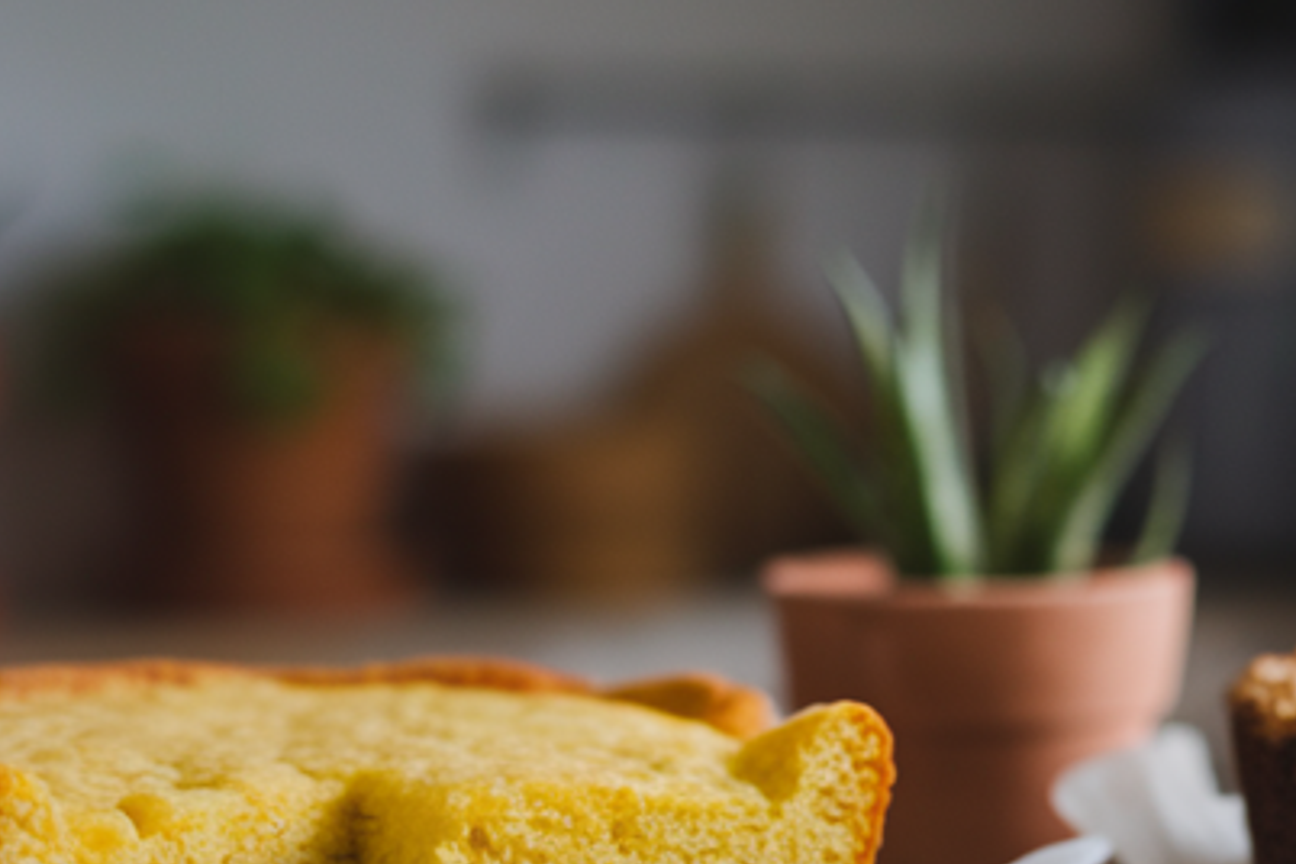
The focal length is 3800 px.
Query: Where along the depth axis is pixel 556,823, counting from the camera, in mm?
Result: around 734 mm
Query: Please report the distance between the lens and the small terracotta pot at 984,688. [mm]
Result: around 950 mm
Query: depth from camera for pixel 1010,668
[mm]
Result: around 949 mm
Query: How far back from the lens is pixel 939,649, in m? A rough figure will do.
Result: around 0.94 m
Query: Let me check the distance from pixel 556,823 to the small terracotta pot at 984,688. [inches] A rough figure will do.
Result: around 9 in
